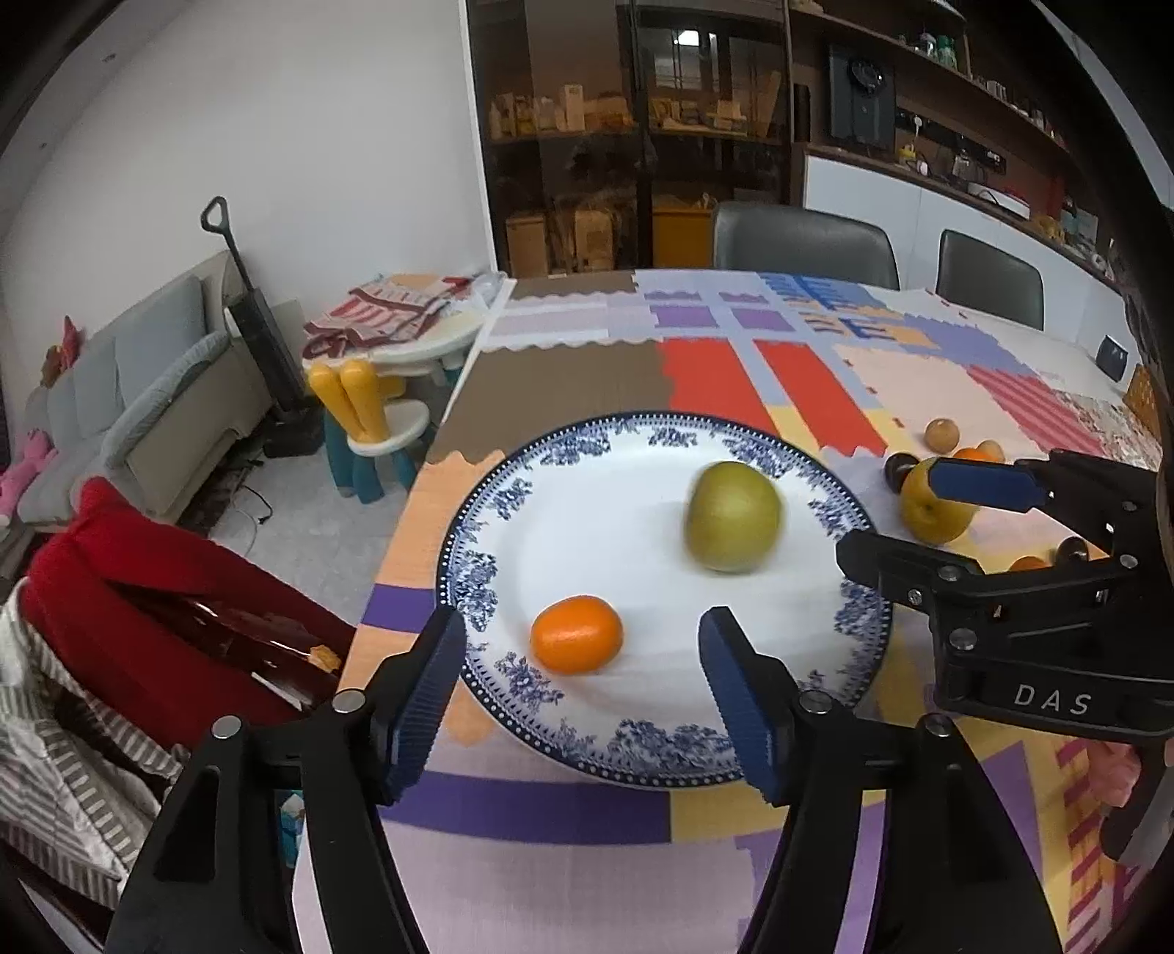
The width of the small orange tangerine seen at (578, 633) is 3.4 cm.
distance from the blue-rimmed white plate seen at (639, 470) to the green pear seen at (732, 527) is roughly 8.4 cm
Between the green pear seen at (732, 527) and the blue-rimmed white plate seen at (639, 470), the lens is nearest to the green pear.
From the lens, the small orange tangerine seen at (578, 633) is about 15.5 cm away.
